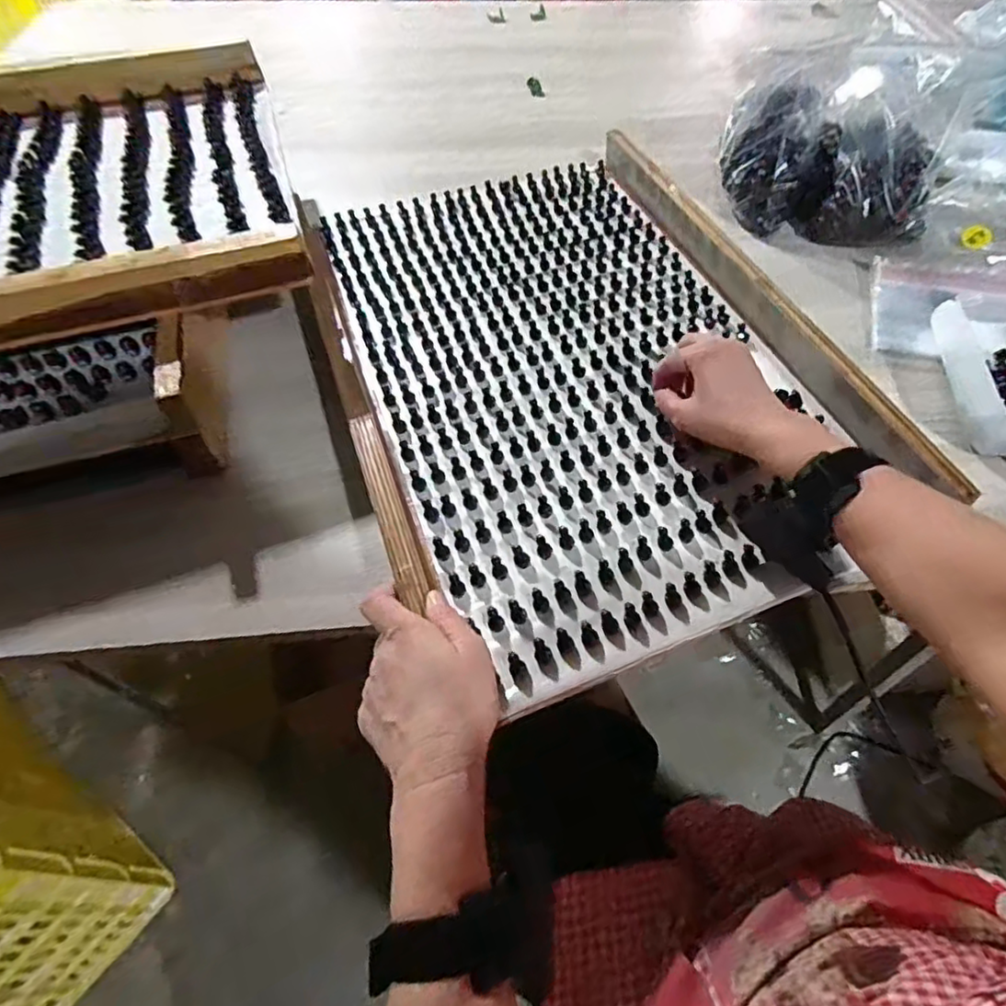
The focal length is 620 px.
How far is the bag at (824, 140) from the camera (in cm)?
65.6
